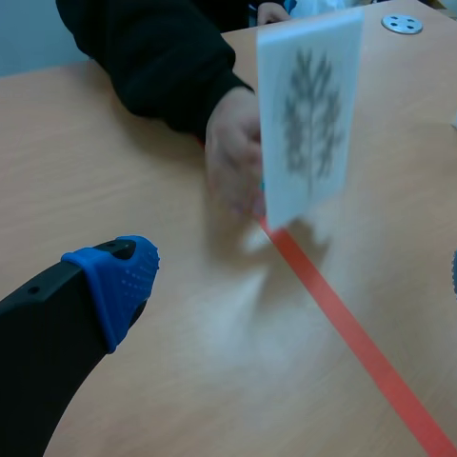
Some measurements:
Q: length the card located at (307, 57) please
A: 14.2 centimeters
Q: closer one? the card located at (307, 57) / the metal disc located at (403, 24)
A: The card
